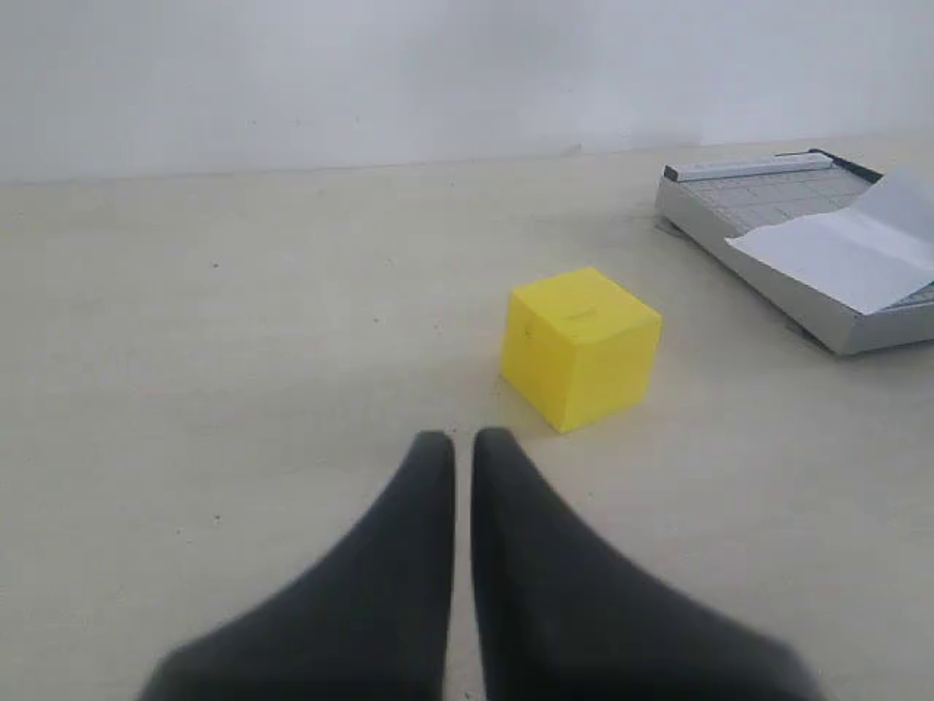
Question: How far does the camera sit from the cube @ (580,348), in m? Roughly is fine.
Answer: 0.36

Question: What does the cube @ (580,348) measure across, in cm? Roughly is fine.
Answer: 9

